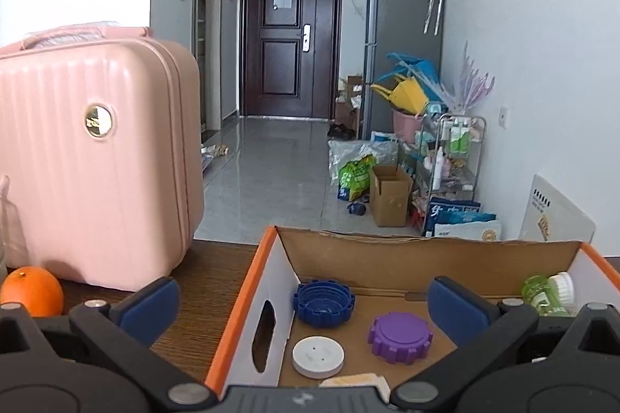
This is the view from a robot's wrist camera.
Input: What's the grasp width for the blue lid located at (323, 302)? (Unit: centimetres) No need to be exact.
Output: Roughly 5 cm.
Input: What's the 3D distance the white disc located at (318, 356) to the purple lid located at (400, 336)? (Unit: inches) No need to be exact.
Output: About 3 in.
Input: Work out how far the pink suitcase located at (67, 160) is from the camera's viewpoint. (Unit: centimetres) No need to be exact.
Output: Looks like 29 cm.
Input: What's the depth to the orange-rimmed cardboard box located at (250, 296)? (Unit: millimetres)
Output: Approximately 262 mm.
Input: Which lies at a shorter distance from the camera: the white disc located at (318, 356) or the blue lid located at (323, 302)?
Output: That's the white disc.
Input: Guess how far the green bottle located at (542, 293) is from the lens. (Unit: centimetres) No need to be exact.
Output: The camera is 32 cm from the green bottle located at (542, 293).
